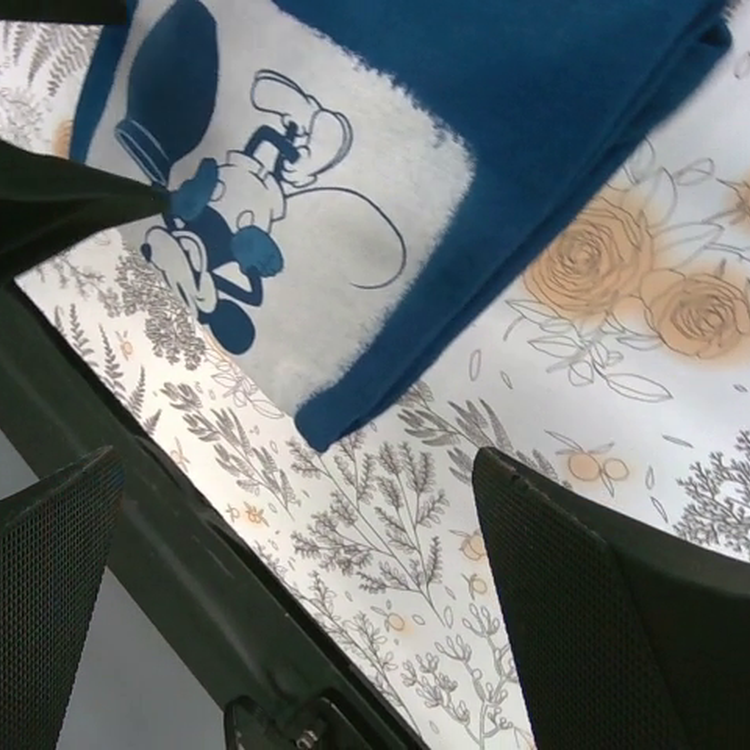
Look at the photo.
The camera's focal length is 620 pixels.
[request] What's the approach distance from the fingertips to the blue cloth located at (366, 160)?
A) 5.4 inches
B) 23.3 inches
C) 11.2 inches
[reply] A
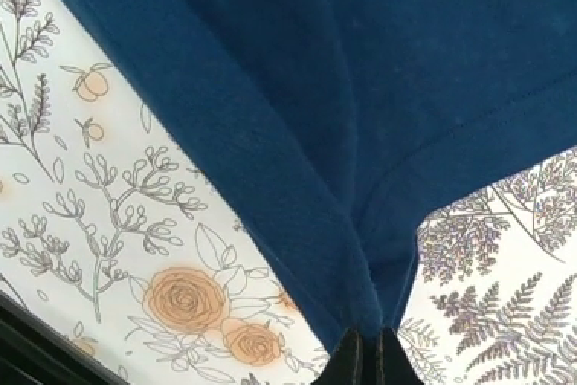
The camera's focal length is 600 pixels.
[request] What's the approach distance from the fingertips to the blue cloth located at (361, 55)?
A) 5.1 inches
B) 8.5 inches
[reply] A
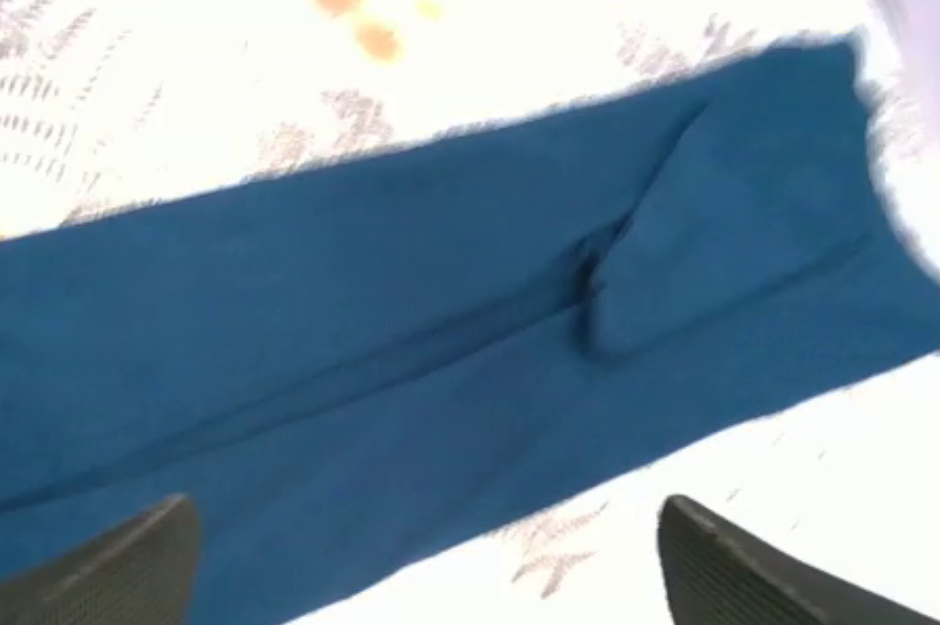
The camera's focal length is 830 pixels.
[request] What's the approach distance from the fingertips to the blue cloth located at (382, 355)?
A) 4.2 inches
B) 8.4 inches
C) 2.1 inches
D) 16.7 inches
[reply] B
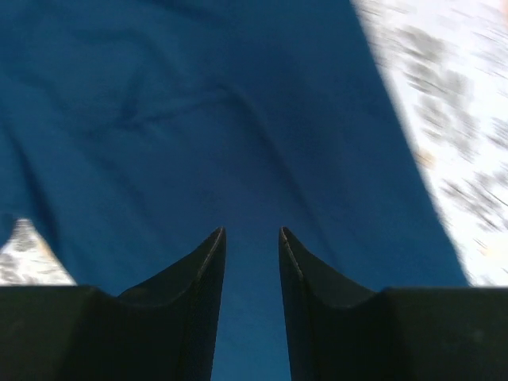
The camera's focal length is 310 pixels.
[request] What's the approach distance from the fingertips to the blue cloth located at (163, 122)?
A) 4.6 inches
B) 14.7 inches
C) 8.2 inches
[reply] A
